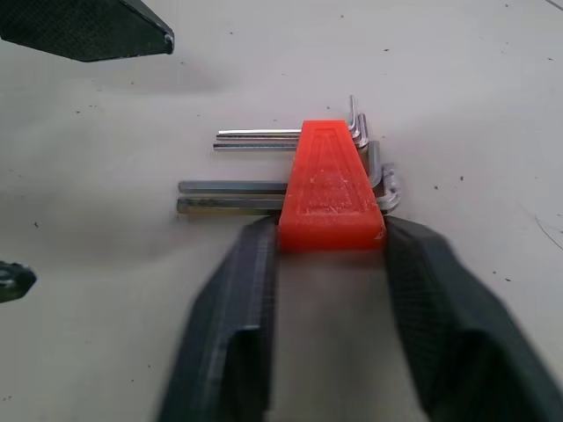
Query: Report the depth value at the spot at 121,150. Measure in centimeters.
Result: 11.9 cm.
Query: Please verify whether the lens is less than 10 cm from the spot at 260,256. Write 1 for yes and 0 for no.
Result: 1
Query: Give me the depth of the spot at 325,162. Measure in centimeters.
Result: 10.0 cm.
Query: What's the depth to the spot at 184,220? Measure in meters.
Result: 0.105 m.
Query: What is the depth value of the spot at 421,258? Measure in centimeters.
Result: 7.1 cm.
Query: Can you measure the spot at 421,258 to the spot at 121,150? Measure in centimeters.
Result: 10.0 cm.
